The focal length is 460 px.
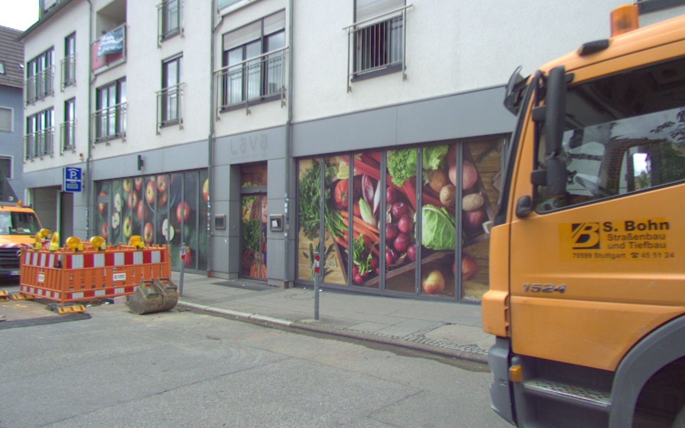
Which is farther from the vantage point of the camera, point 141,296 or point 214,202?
point 214,202

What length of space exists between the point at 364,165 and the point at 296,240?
8.52ft

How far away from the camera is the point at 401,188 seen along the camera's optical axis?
9255mm

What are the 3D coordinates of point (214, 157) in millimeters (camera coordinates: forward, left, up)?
(13099, 3631, 1542)

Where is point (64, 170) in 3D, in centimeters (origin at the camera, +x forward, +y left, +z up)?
(2039, 1228, 187)

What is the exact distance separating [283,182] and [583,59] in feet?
30.0

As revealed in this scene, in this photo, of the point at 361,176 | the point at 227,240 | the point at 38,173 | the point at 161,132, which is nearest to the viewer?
the point at 361,176

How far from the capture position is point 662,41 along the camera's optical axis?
230 cm

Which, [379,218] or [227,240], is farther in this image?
[227,240]

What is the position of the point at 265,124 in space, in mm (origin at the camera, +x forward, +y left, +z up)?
(11764, 1941, 2215)

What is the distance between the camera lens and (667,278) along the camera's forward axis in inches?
84.9

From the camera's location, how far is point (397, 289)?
30.4 feet

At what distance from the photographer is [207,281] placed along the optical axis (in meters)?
12.6

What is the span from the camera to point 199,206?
13.8 metres

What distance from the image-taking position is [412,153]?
9086 mm

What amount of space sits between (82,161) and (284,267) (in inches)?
507

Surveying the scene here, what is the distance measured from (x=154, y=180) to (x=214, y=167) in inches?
145

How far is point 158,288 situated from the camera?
8.67 m

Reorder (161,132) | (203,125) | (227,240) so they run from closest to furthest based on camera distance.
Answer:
1. (227,240)
2. (203,125)
3. (161,132)

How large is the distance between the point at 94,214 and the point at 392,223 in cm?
1415

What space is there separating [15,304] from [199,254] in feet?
16.5

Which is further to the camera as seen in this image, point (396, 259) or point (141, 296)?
point (141, 296)

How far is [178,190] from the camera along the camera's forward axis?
14.6m
